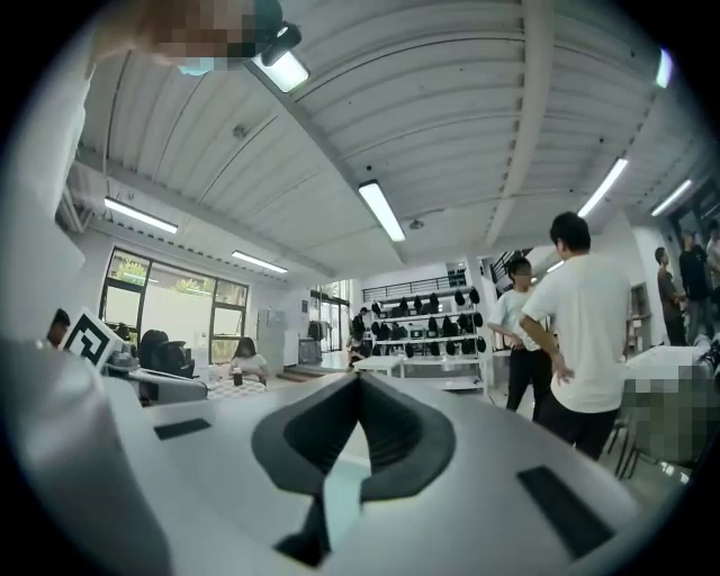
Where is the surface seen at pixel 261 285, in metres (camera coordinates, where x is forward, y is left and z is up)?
(4.108, 2.673, 0.040)

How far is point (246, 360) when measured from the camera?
1.89m

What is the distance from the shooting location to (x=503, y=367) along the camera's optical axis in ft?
8.02

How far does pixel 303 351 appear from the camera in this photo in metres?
4.39

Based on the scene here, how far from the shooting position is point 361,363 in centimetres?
238.3

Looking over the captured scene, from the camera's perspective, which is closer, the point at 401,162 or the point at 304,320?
the point at 401,162

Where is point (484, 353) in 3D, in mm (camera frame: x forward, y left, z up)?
(2421, -2078, -1147)

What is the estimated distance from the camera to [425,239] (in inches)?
121.28

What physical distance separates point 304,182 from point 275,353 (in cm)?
406.4

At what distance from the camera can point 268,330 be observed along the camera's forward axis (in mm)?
3954

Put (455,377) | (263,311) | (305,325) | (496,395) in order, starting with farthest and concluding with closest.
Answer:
(305,325), (263,311), (455,377), (496,395)

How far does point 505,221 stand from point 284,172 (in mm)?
3226

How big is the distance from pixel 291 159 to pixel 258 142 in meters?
0.37

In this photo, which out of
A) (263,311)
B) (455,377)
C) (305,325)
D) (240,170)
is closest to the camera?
(240,170)

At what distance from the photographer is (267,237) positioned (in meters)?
2.65

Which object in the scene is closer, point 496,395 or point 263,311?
point 496,395

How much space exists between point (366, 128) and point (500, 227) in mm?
2610

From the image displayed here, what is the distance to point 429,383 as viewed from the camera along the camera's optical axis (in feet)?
9.41

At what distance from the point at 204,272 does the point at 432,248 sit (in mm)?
5080

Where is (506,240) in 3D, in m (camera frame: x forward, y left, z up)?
(2.821, -2.985, 0.964)

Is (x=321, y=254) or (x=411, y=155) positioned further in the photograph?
(x=321, y=254)

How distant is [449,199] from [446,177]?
1.409 feet

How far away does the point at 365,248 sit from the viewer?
10.910ft
